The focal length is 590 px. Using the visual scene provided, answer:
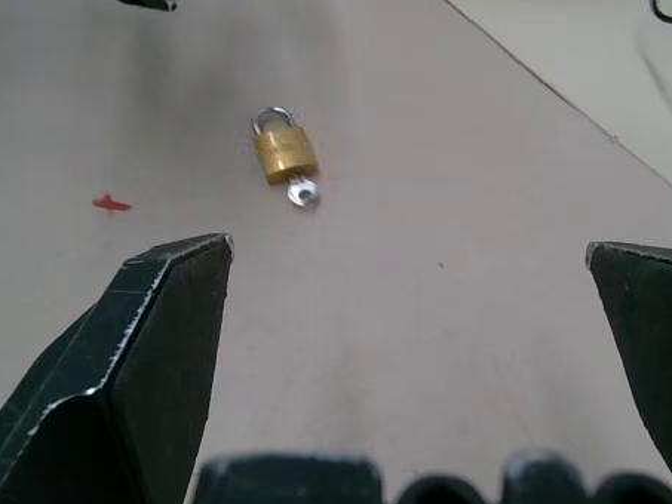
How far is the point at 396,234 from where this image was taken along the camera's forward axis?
0.254m

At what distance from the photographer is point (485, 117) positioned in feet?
0.956

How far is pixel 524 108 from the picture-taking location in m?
0.297

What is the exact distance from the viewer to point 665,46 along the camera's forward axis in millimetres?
327

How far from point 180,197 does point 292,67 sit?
94 mm

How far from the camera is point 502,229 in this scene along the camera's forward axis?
258mm

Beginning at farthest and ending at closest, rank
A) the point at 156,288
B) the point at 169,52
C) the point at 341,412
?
the point at 169,52 > the point at 341,412 > the point at 156,288

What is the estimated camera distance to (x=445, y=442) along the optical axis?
0.212 m

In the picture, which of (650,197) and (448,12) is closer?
(650,197)

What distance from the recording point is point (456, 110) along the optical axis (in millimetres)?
293

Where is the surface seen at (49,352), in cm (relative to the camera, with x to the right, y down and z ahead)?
(-3.1, 1.1, 6.5)

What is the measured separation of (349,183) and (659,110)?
0.179 meters

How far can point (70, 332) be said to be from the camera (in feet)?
0.222

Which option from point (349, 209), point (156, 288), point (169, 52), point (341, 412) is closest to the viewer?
point (156, 288)

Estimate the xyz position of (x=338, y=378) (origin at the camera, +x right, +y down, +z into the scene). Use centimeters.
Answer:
(0.2, 4.7, 22.2)

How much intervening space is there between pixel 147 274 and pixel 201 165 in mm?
198

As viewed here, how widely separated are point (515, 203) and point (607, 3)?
176mm

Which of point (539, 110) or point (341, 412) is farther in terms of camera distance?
point (539, 110)

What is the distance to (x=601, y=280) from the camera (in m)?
0.099

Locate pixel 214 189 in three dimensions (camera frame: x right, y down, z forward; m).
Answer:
(-0.053, -0.028, 0.260)

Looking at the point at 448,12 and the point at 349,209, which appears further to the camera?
the point at 448,12

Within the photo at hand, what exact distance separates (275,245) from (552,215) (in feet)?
0.419

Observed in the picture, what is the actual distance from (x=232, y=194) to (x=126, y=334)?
19.7 centimetres
